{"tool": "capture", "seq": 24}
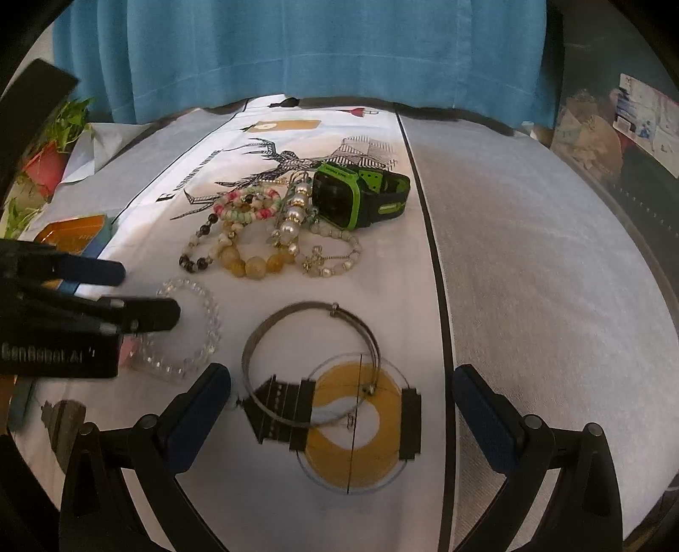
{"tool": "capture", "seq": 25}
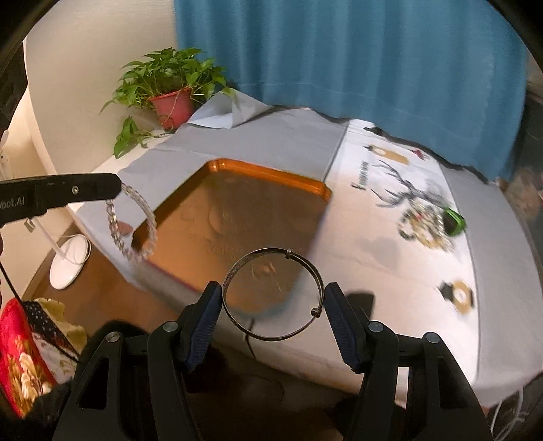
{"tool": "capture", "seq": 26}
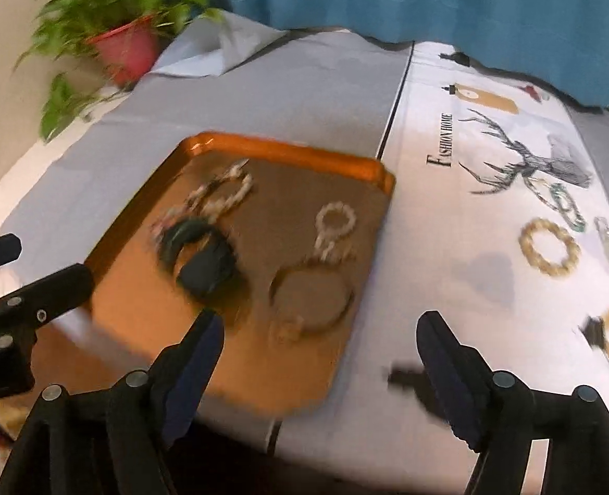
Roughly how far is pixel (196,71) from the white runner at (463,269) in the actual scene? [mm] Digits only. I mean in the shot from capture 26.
563
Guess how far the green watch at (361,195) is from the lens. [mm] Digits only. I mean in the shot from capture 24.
150
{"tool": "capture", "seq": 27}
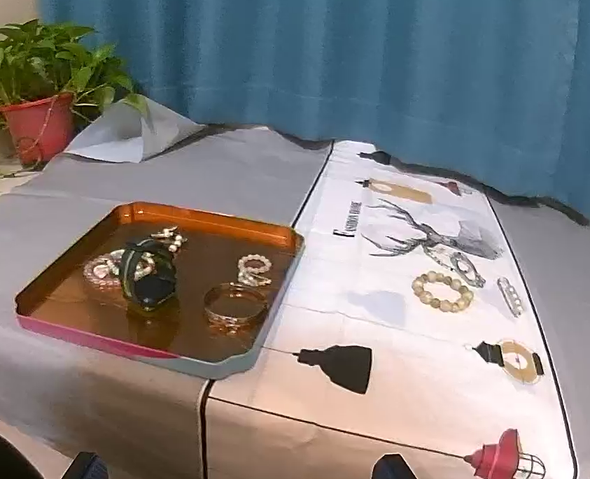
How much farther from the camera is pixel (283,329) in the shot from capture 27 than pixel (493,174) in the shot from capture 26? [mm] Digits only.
77
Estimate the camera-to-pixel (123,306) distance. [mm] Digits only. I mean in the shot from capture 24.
89
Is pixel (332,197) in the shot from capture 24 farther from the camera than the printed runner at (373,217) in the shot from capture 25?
nope
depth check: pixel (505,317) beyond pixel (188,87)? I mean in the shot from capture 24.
nope
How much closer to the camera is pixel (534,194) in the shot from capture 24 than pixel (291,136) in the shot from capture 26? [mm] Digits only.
143
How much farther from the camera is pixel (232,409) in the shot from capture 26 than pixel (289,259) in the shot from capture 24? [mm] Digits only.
39
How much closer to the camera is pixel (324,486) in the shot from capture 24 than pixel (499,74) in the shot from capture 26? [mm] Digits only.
396
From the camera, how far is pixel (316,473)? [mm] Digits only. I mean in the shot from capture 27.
309
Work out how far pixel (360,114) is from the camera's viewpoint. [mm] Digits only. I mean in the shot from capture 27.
862
